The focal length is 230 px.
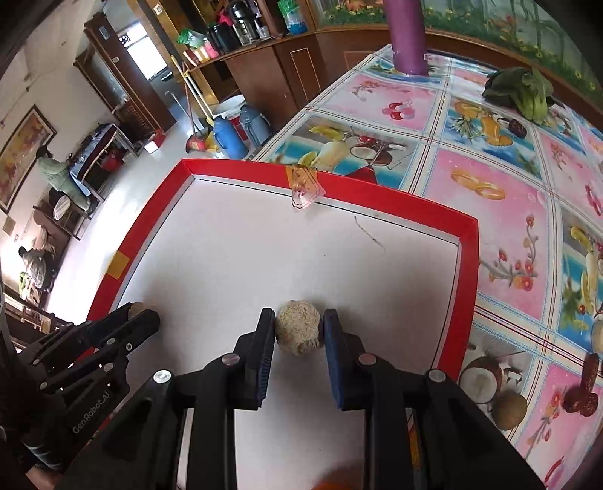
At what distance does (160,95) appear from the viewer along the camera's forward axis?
2456 mm

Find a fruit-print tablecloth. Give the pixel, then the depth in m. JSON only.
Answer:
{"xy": [490, 181], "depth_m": 0.145}

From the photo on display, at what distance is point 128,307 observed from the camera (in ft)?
0.478

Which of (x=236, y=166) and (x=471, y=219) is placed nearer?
(x=471, y=219)

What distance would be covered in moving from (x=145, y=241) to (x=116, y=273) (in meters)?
0.044

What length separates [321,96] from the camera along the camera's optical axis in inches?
9.85

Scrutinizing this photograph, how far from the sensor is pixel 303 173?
15.1 centimetres

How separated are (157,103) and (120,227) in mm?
1987

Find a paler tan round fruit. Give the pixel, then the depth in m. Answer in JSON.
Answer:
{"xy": [299, 332], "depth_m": 0.107}

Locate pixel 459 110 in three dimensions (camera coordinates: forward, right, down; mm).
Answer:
(195, 201, -180)

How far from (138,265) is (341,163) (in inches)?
8.52

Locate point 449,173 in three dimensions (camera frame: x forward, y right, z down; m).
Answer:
(0.161, 0.129, -0.070)

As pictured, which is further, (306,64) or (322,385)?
(306,64)

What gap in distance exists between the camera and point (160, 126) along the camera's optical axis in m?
2.526

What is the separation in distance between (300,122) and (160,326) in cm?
24.5

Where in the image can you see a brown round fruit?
(509, 409)

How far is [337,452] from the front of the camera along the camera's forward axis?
0.092 m

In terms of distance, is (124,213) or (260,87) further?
(124,213)

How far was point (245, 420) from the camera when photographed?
0.362 ft

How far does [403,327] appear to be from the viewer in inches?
4.61
